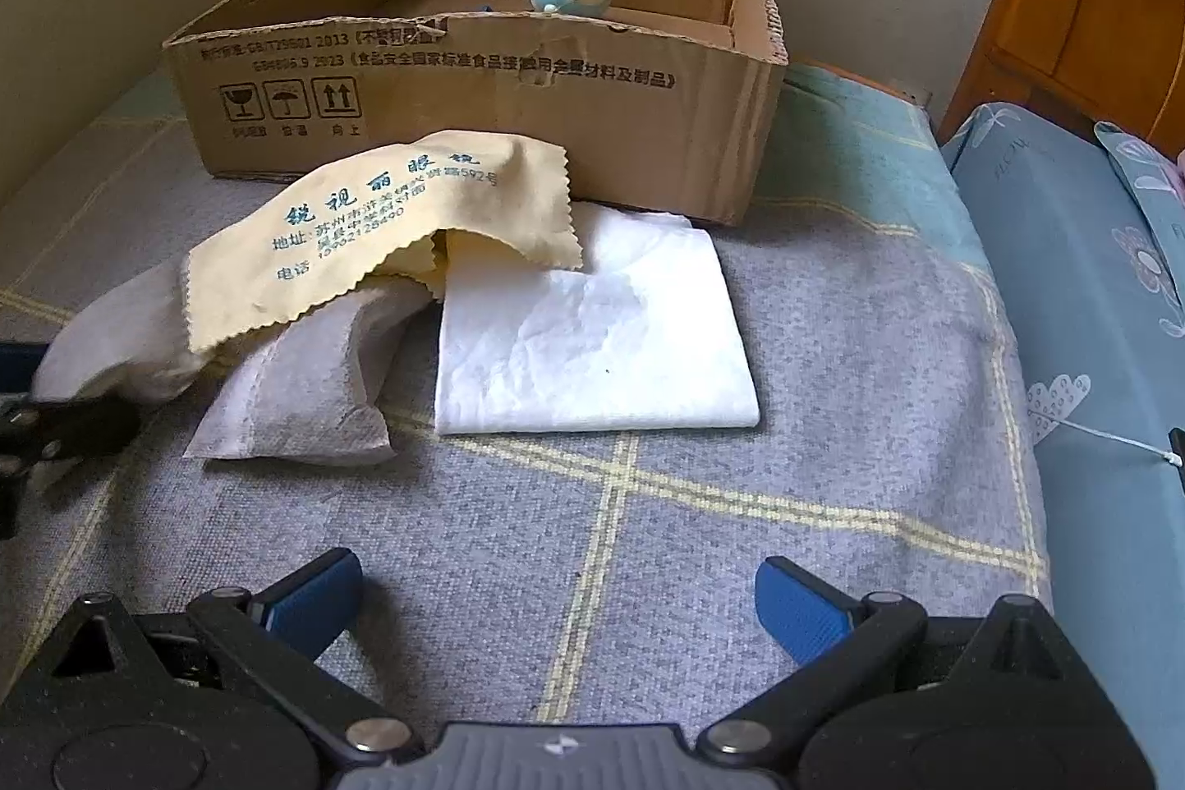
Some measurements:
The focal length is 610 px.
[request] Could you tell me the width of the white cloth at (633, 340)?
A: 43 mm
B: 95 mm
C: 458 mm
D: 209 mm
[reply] B: 95 mm
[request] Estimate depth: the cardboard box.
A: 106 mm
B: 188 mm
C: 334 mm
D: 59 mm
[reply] B: 188 mm
